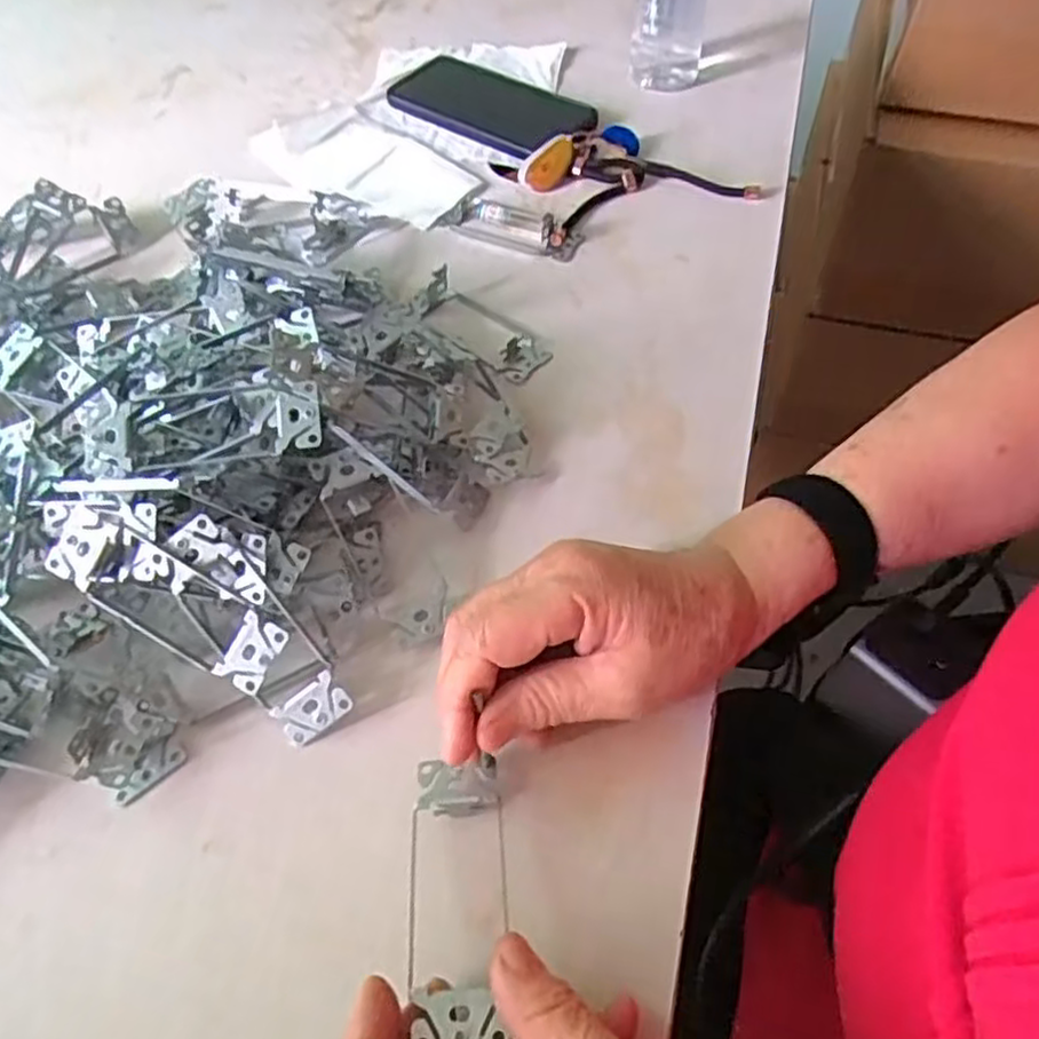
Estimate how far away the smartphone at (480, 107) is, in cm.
63.2
